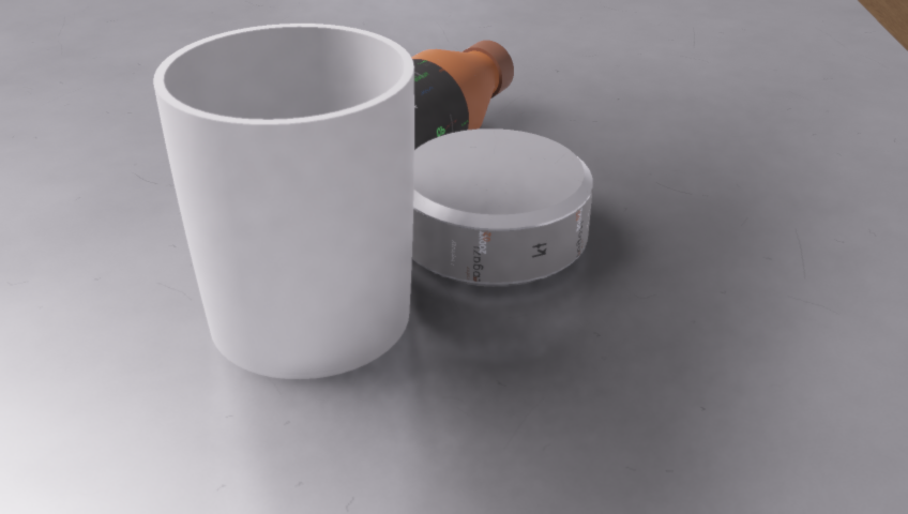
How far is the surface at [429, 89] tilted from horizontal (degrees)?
36

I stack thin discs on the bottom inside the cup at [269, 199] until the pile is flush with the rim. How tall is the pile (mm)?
100

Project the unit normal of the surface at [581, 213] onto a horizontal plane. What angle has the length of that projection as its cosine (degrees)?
0

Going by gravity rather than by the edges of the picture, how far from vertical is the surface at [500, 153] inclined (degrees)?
90

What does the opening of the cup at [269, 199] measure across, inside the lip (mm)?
80

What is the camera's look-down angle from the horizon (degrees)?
34

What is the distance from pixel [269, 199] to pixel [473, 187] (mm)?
115

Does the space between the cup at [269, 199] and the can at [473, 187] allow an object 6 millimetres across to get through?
yes

